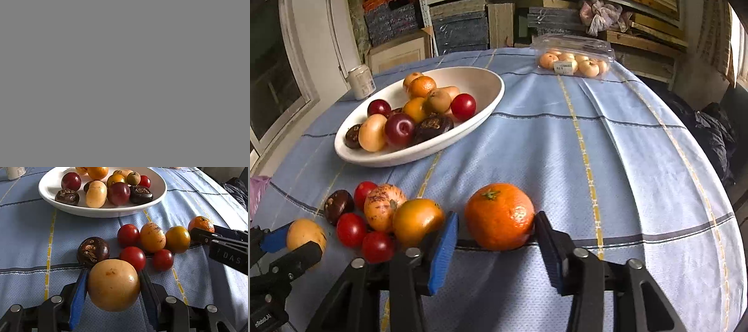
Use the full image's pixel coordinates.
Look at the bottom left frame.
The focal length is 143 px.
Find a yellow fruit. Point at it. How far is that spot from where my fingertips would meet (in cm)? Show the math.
Where the fingertips would meet: pixel (114, 273), depth ≈ 13.1 cm
Yellow fruit: pixel (113, 285), depth ≈ 9.7 cm
Ahead = object depth - fingertip depth = 9.7 - 13.1 = -3.4 cm
Right of the fingertips ≈ -0.1 cm
Down from the fingertips ≈ 0.0 cm
Distance = √(ahead² + right² + down²) = √((-3.4)² + (-0.1)² + 0.0²) = 3.4 cm
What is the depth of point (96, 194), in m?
0.203
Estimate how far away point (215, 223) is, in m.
0.245
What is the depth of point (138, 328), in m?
0.122
